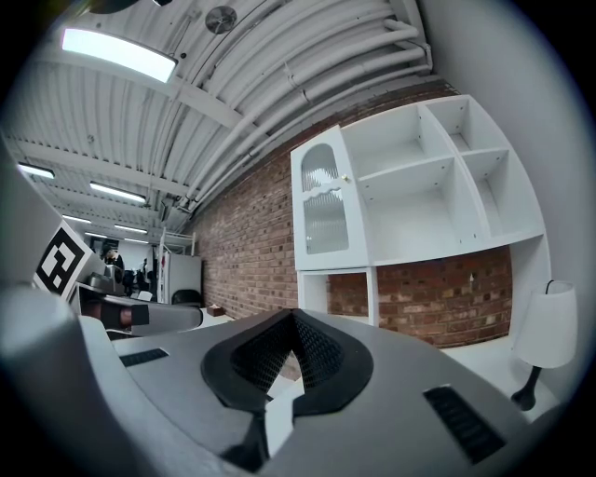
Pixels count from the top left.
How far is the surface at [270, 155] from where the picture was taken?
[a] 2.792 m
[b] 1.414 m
[b]
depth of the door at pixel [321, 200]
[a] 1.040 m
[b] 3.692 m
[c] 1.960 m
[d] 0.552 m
[d]
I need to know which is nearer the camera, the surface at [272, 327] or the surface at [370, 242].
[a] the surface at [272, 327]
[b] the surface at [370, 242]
[a]
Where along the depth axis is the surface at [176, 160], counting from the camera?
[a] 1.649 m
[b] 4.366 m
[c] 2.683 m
[a]
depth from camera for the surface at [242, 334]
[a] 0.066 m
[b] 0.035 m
[a]
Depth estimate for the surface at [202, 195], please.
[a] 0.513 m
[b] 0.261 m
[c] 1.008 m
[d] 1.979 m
[d]
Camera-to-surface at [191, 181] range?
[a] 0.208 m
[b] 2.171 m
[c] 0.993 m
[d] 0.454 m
[b]
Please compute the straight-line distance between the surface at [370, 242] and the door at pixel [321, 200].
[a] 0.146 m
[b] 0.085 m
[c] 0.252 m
[c]
